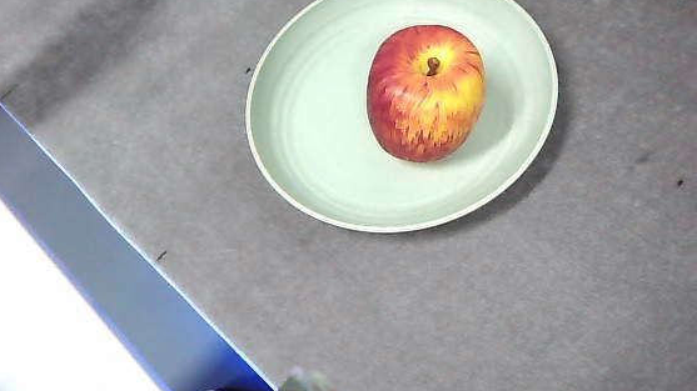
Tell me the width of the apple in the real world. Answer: around 0.069 meters
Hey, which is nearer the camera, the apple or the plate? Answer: the apple
